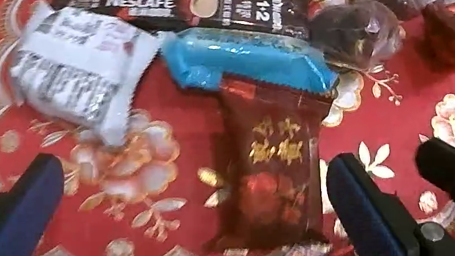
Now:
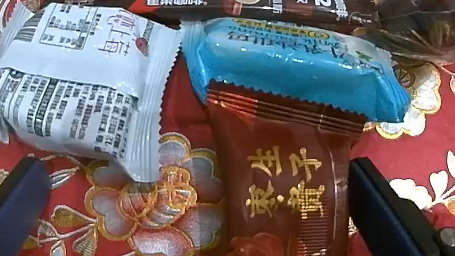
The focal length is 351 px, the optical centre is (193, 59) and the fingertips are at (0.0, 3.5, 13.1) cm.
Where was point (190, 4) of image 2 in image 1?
[161, 16]
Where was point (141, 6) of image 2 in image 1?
[125, 15]
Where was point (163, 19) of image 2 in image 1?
[147, 27]
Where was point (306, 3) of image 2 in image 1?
[249, 17]
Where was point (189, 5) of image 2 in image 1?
[160, 17]
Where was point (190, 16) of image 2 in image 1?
[165, 26]
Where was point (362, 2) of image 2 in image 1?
[299, 17]
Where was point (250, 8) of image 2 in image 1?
[205, 20]
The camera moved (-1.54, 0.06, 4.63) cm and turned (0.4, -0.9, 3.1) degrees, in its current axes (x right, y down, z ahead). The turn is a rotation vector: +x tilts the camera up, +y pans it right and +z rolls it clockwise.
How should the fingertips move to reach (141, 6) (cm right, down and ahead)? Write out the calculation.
In image 1: (125, 15)
Lens distortion: too large to triangulate
Depth ≈ 14.3 cm
Right of the camera = (x - centre x) · depth / focal length = (141 - 193) · 14.3 / 351 = -2.1 cm
Down from the camera = (y - centre y) · depth / focal length = (6 - 59) · 14.3 / 351 = -2.2 cm
Offset = (right, down, depth) - fingertips = (-2.1, -2.2, 14.3) - (0.0, 3.5, 13.1) = (-2.1, -5.7, 1.2) cm
Between the fingers? no
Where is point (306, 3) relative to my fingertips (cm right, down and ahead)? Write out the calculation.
In image 1: (249, 17)
Lens distortion: too large to triangulate
Depth ≈ 13.6 cm
Right of the camera ≈ 4.6 cm
Down from the camera ≈ -2.3 cm
Offset = (right, down, depth) - fingertips = (4.6, -2.3, 13.6) - (0.0, 3.5, 13.1) = (4.6, -5.8, 0.5) cm
Between the fingers? no
